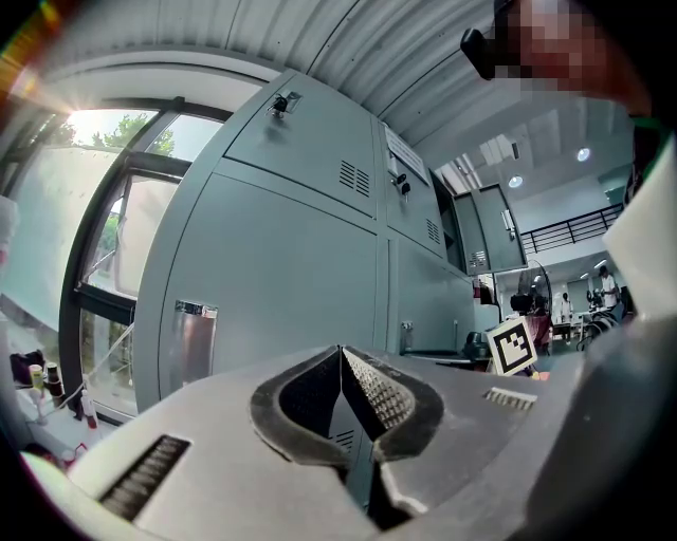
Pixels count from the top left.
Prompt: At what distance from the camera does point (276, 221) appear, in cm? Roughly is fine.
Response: Approximately 18 cm.

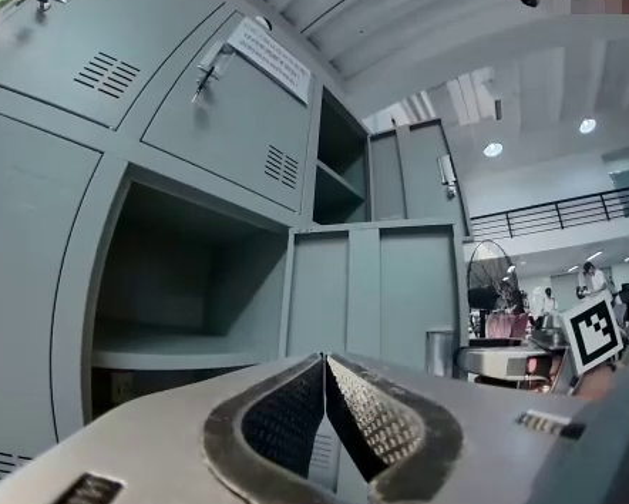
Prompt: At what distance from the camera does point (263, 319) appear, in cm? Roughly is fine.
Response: Approximately 38 cm.

